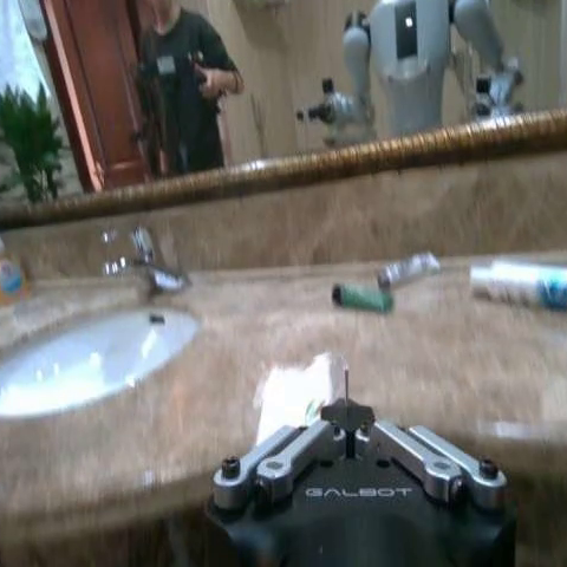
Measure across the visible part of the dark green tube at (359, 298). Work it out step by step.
True size ≈ 10.1 cm
Opposite edges: (332, 294), (393, 303)
Apparent size = √((393 - 332)² + (303 - 294)²) = 62 px
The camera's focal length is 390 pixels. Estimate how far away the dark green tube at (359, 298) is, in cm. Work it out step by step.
Distance = focal length × true size / apparent size = 390 × 10.1 / 62 = 63.5 cm
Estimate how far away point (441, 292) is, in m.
0.619
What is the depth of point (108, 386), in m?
0.614
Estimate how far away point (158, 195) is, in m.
0.924
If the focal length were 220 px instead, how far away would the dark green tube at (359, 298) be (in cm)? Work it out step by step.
Distance = focal length × true size / apparent size = 220 × 10.1 / 62 = 35.8 cm
